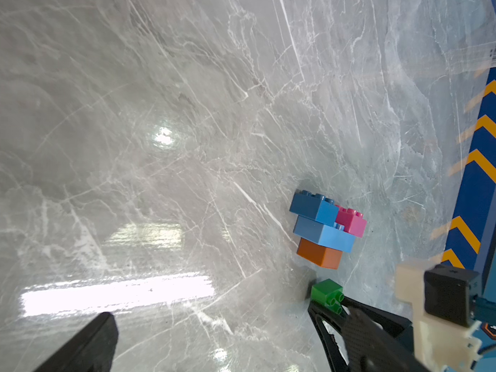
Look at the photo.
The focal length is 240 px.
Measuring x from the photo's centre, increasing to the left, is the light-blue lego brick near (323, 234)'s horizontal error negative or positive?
negative
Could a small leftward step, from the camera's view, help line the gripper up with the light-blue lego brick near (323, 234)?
no
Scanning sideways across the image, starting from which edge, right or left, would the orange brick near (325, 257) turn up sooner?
right
